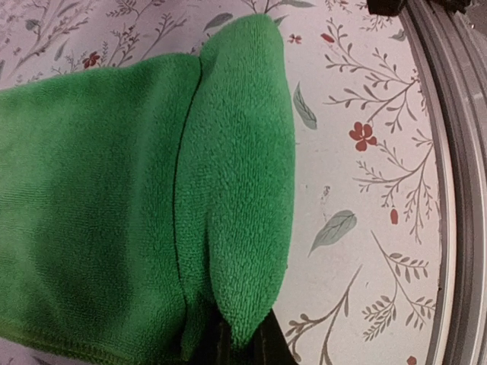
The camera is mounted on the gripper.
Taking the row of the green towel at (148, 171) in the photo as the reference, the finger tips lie below it.
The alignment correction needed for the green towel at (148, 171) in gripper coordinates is 1.5 inches left and 1.8 inches up.
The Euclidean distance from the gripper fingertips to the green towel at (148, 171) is 2.7 inches.
